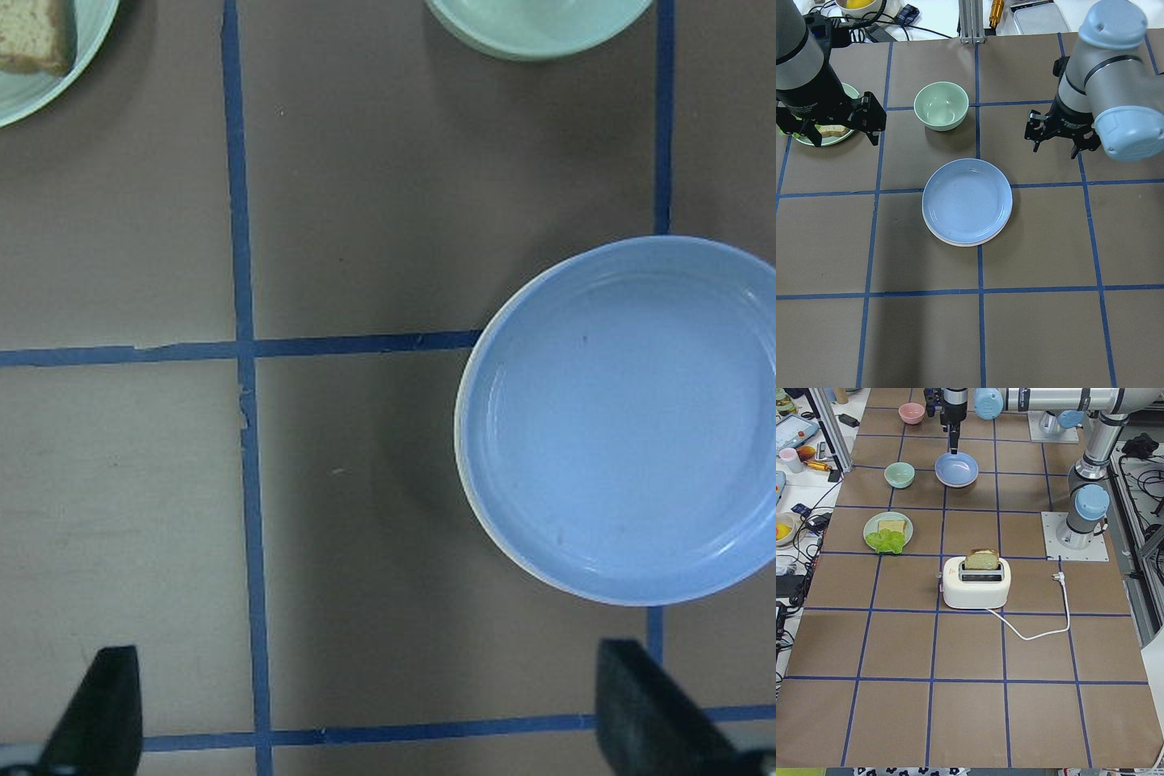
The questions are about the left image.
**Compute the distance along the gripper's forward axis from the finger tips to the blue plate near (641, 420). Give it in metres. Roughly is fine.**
0.28 metres.

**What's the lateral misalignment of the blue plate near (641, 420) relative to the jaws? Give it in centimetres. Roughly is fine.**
Right 18 centimetres.

